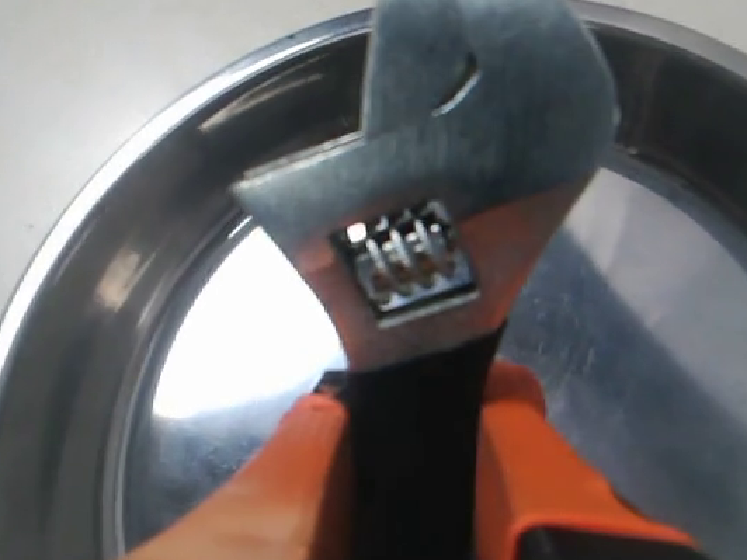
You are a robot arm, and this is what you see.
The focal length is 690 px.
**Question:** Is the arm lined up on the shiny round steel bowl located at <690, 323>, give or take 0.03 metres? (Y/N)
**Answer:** N

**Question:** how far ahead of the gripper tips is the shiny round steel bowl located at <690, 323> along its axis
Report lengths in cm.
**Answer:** 5.5

